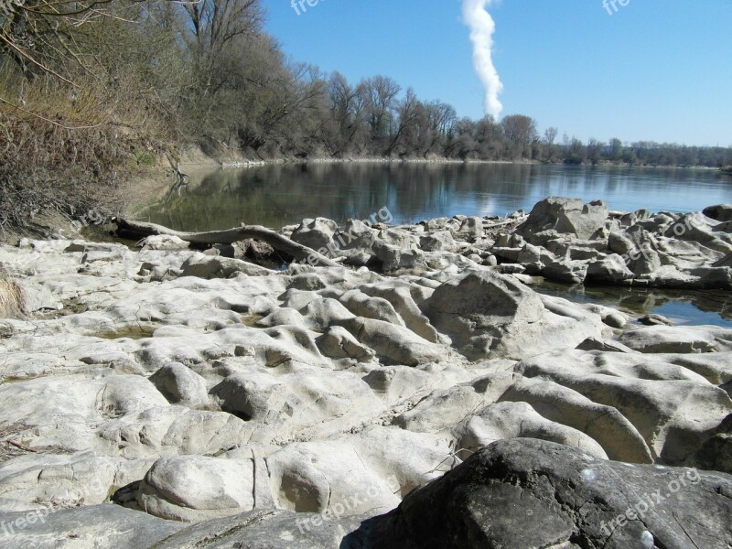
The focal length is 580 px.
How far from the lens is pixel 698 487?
1812 millimetres

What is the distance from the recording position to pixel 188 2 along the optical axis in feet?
12.5

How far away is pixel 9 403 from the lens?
3570 millimetres

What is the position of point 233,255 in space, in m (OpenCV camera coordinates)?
(-2.52, -0.36, 10.96)

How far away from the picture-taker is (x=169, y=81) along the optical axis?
826 inches

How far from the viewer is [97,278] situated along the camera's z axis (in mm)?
7398

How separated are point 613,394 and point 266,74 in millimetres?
45496

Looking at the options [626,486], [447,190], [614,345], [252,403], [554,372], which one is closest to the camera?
[626,486]

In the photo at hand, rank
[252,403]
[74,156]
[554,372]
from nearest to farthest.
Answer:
[252,403], [554,372], [74,156]

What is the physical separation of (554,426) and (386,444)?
1.02 metres

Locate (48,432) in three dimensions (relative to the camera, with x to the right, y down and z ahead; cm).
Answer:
(-182, 91, 330)

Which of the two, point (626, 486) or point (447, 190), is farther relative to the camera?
point (447, 190)

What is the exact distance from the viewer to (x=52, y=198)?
11.1 metres

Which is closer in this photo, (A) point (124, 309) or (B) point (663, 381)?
(B) point (663, 381)

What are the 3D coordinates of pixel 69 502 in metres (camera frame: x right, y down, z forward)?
(-1.35, 1.04, 2.62)

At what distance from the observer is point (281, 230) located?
14.0 m

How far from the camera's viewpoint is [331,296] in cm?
675

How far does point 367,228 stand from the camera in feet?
39.5

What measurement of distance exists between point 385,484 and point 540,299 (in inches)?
145

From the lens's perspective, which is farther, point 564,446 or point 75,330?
point 75,330

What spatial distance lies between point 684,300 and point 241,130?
42760mm

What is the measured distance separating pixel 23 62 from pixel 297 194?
13992 mm

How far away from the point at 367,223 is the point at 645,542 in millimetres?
13368
